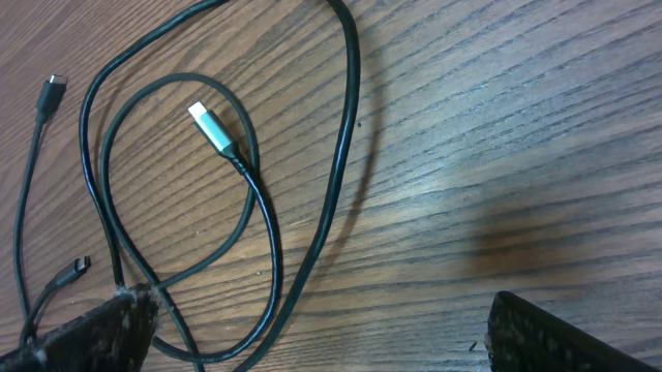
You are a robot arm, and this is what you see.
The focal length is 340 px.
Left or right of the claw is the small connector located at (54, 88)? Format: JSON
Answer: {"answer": "left"}
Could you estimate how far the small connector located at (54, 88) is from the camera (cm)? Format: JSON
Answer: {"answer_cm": 24.5}
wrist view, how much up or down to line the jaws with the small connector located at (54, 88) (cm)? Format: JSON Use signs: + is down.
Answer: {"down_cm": -3.4}
